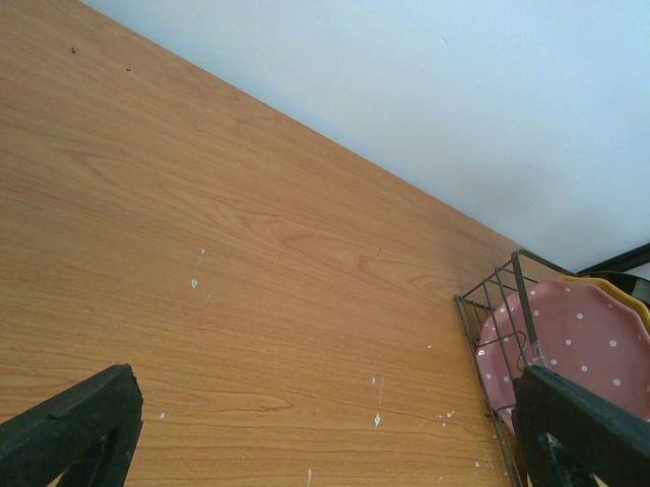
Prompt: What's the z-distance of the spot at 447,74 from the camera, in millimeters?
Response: 510

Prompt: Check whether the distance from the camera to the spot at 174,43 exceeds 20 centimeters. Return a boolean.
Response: True

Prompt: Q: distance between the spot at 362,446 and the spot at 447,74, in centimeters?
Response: 45.0

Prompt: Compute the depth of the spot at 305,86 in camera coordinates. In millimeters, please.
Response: 520

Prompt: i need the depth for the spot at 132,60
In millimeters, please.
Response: 421

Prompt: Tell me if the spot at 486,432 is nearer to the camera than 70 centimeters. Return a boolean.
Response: True

